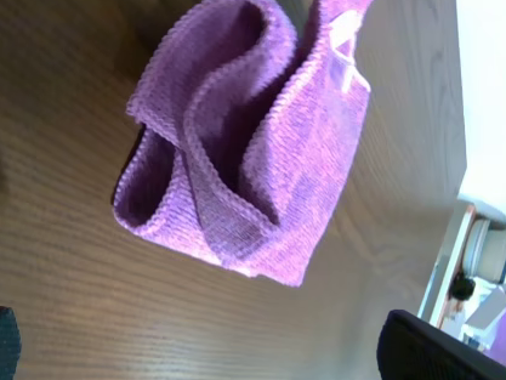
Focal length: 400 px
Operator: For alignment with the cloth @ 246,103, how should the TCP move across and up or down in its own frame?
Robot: Shift 19 mm to the right and 38 mm up.
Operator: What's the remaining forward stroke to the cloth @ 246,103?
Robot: 66 mm along the approach axis.
